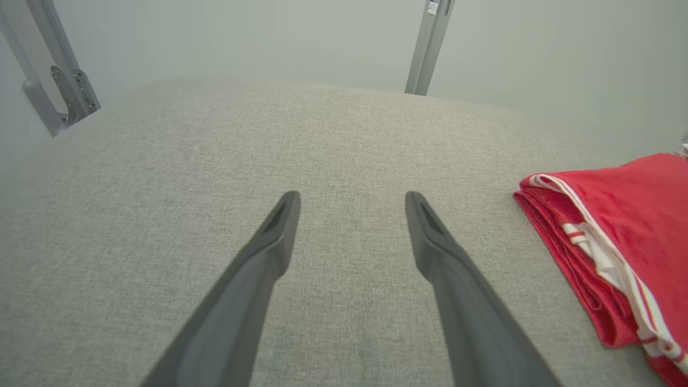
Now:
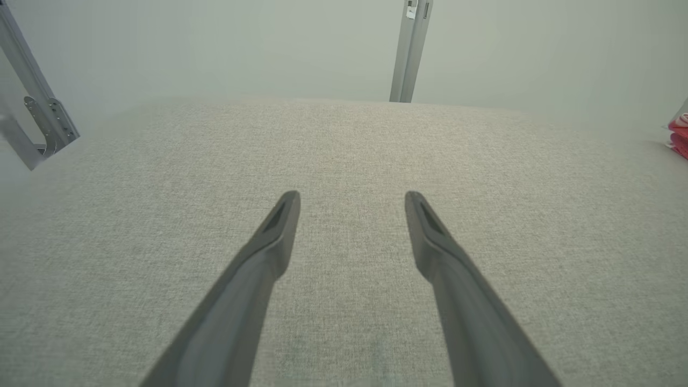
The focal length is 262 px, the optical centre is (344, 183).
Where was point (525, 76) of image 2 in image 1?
[541, 79]
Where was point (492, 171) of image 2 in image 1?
[501, 161]
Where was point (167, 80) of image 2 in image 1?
[190, 60]
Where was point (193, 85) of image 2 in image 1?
[214, 66]
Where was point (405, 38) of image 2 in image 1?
[424, 33]
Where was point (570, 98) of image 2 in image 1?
[585, 105]
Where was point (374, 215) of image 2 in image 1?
[387, 190]
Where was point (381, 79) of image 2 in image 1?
[398, 72]
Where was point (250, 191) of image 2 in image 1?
[272, 160]
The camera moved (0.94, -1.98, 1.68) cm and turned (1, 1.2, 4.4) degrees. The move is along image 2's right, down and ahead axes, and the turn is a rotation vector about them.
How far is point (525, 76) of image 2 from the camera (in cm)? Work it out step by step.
Same point in image 1: (541, 79)
Lens distortion: small
Without the rotation = (541, 79) rotated by (-1, -1.2, -4.4) degrees = (523, 72)
Parallax in y = 72 - 76 = -4 px, too small to triangulate
Estimated depth ~ 75.6 cm
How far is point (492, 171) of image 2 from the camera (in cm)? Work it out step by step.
Same point in image 1: (501, 161)
Lens distortion: small
Without the rotation = (501, 161) rotated by (-1, -1.2, -4.4) degrees = (491, 154)
Parallax in y = 154 - 171 = -17 px
Pixels from centre = 154 - 183 = -29 px
Depth = (focal length * move down - pixels from centre * move ahead) / parallax = (262 * (-1.98) - (-29) * 1.68) / (-17) = (-518.76 - (-48.72)) / (-17) = -470.04 / (-17) = 27.6 cm
